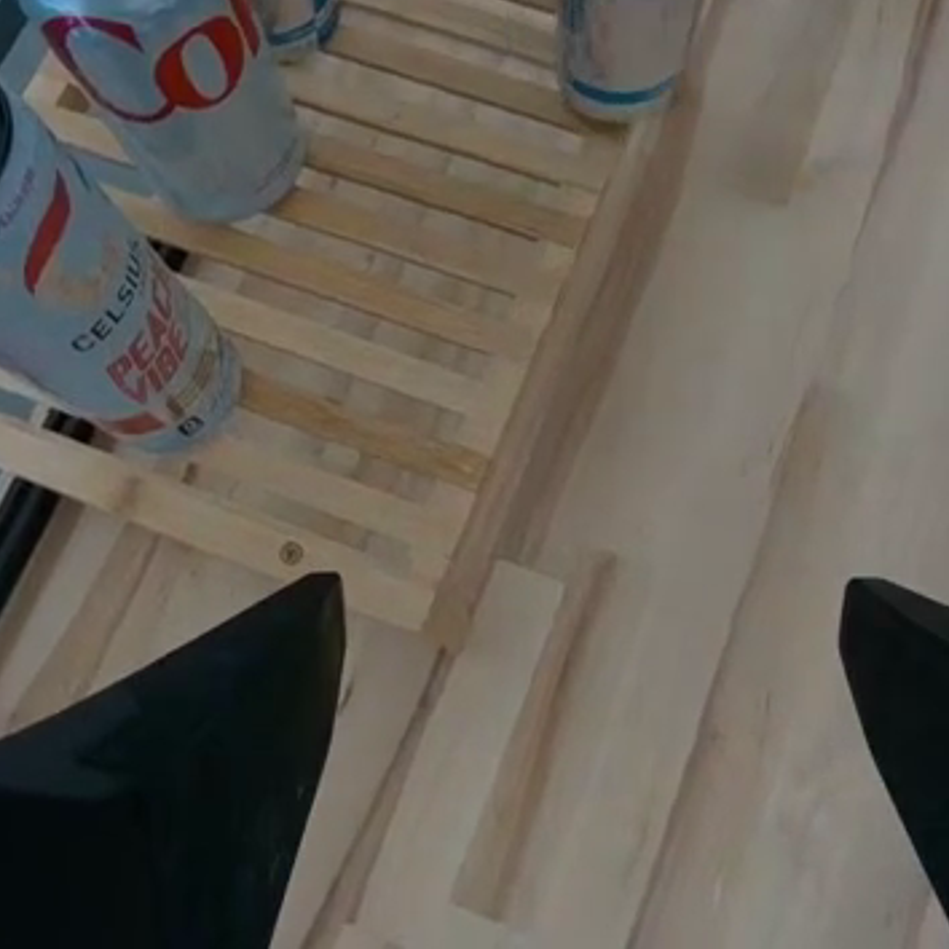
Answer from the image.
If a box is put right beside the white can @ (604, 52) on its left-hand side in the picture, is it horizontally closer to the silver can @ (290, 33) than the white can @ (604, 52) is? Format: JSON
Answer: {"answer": "yes"}
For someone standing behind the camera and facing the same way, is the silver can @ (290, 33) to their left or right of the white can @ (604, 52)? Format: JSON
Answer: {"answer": "left"}
